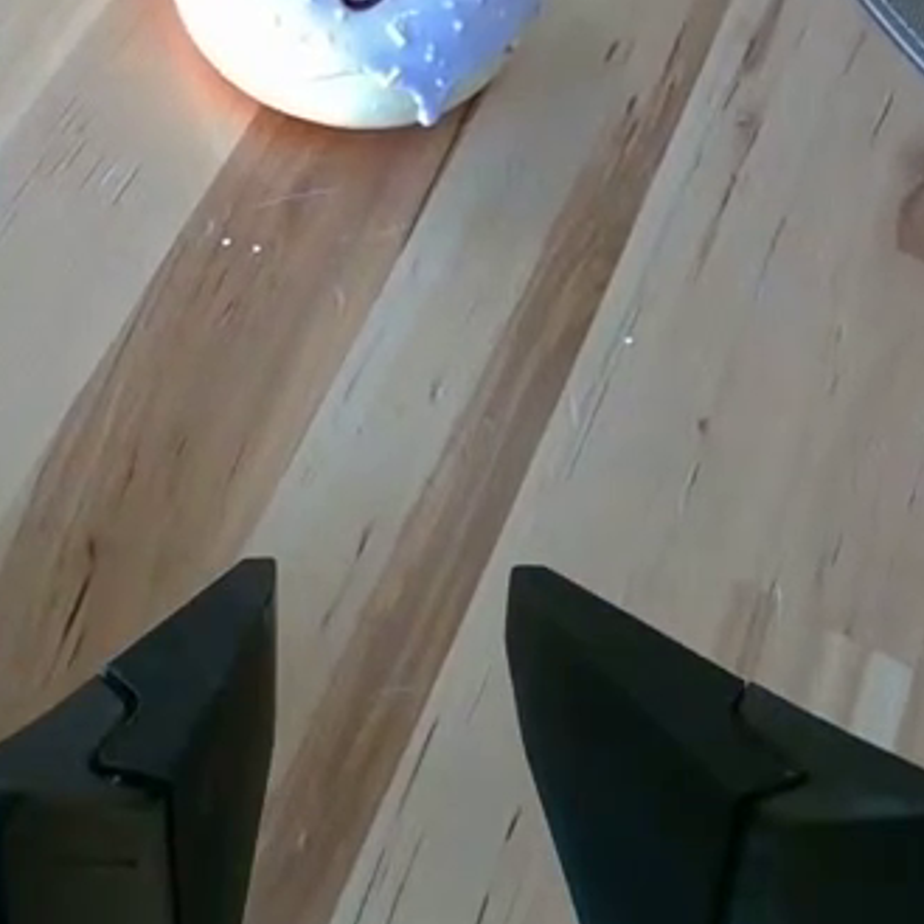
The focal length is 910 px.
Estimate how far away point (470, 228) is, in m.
0.21
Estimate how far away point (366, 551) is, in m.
0.19
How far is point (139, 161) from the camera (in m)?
0.21
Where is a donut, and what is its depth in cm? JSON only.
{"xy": [358, 26], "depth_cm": 18.7}
